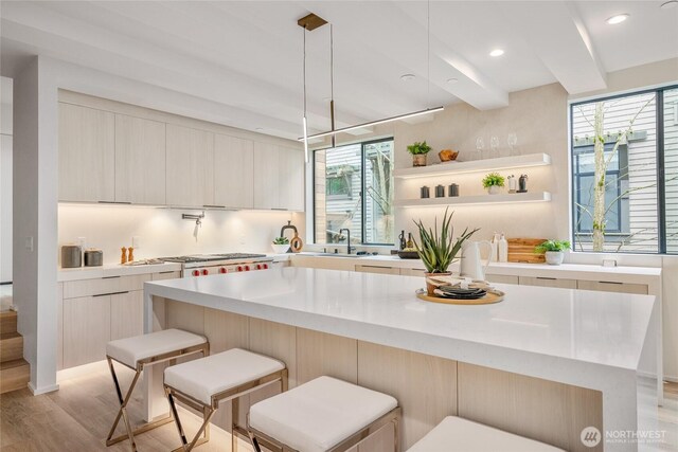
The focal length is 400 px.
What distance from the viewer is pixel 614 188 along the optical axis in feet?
12.7

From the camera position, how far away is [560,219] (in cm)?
390

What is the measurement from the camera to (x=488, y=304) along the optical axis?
172 cm

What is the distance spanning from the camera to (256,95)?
4.01 metres

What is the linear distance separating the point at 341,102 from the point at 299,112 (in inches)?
21.7

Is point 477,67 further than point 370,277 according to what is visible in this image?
Yes

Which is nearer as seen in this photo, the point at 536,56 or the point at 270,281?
the point at 270,281

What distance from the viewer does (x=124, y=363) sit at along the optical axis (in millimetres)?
2127

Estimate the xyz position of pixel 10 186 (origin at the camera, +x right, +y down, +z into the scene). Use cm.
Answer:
(-491, -58, 603)

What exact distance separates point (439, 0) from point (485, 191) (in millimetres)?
2370

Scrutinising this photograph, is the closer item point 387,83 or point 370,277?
point 370,277

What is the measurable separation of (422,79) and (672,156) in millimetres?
2267

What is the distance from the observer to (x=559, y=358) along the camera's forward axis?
3.39ft

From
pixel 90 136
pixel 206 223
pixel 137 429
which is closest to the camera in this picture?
pixel 137 429

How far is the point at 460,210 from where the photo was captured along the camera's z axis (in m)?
4.55

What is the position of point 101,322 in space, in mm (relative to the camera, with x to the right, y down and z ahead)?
(-2113, 856, 3590)

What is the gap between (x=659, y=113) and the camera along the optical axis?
3580 millimetres

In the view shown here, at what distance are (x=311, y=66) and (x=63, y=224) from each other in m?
2.82

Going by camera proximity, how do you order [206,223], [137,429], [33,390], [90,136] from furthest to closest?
[206,223]
[90,136]
[33,390]
[137,429]

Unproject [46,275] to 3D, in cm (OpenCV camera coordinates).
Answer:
(-229, 39, 315)

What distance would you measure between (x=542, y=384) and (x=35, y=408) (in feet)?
10.8

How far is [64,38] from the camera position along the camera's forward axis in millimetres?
2730

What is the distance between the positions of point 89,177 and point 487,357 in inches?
153
